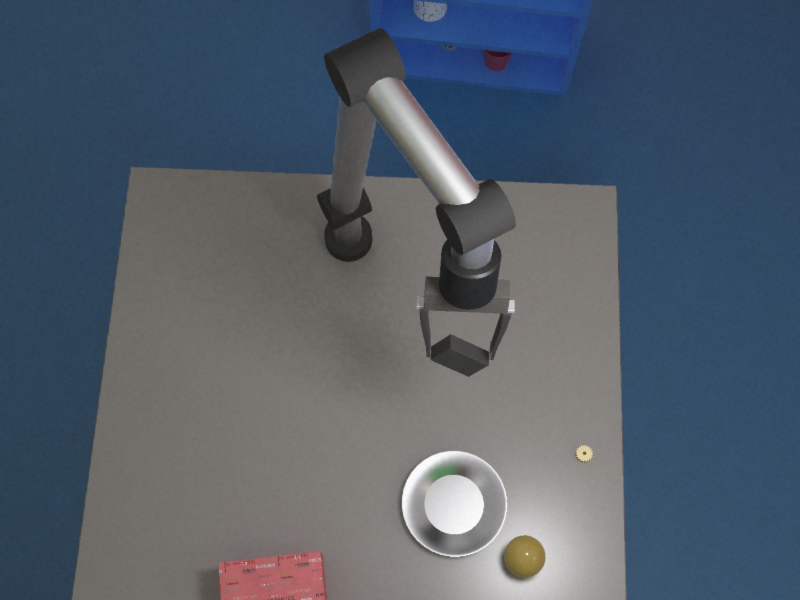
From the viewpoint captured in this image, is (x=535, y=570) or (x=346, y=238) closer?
(x=535, y=570)

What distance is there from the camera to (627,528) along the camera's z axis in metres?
2.553

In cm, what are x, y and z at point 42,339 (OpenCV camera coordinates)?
(-87.7, 9.7, 270.6)

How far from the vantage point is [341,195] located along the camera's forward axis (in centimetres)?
170.9

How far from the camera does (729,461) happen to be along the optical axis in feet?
8.544

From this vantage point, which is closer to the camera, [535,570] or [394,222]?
[535,570]

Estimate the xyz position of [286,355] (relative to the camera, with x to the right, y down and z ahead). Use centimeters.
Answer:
(-19.8, 9.7, 192.6)

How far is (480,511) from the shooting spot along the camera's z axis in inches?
72.16

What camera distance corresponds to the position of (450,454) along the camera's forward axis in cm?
185.1

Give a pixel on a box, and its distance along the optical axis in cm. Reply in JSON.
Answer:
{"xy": [459, 355], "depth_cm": 152.6}

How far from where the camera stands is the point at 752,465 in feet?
8.533

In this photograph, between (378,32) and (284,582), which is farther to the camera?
(284,582)

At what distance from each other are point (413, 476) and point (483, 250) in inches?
25.31

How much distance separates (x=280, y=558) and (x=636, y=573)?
1.083 m

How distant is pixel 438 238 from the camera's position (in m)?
1.999

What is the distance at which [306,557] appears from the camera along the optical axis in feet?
5.738

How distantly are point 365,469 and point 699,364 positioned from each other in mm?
1145

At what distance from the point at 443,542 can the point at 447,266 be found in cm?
64.3
